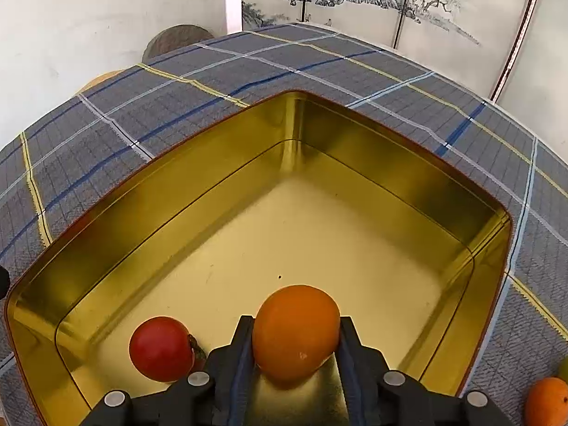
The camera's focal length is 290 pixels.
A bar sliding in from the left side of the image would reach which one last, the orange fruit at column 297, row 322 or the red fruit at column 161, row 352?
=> The orange fruit.
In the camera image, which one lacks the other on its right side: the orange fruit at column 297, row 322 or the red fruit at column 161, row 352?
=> The orange fruit.
